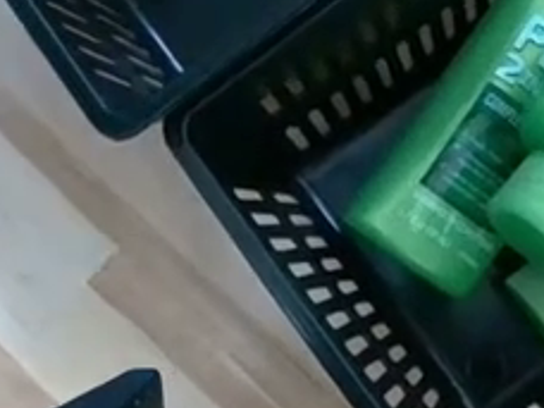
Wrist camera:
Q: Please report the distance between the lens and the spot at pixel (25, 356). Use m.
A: 0.225 m.
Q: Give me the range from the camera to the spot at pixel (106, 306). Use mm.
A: 222 mm.
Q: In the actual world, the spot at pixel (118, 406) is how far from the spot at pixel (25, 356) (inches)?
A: 5.6 in.
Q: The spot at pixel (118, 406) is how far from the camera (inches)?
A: 3.6 in.
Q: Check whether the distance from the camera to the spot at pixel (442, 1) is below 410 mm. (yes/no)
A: Yes.
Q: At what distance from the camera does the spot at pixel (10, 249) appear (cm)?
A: 23.0 cm.
